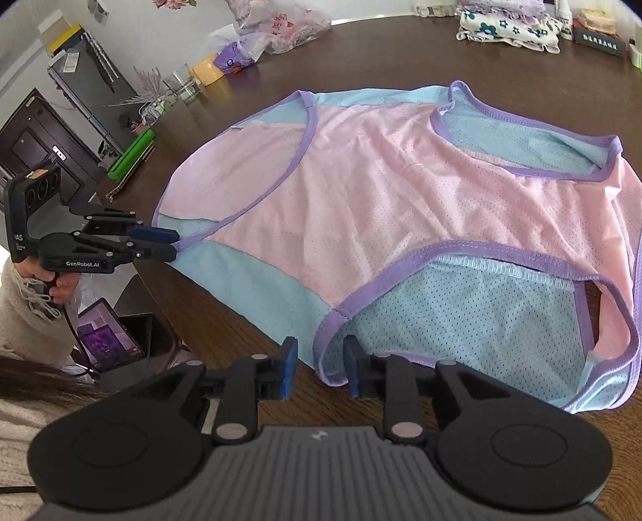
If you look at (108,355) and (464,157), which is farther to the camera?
(108,355)

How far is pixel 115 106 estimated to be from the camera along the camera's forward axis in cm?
210.8

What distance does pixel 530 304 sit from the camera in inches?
5.36

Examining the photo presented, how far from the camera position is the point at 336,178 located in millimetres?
247

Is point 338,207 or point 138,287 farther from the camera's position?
point 138,287

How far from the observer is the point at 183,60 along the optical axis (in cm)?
127.2

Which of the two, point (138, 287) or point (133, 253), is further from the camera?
point (138, 287)

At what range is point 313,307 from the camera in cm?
19.0

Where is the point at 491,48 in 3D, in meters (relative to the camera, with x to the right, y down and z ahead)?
(0.253, -0.332, 0.298)

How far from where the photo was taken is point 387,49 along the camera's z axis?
1.288ft

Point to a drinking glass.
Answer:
(183, 86)

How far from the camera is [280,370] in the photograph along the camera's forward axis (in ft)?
0.328

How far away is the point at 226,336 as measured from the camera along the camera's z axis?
21.0cm

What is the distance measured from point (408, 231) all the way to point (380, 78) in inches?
10.67

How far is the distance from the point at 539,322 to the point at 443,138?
0.547 ft

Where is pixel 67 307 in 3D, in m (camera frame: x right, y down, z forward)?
(-0.296, 0.042, 0.254)

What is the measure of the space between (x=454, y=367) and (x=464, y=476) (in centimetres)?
4.9

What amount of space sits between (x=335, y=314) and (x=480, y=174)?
14.4 centimetres
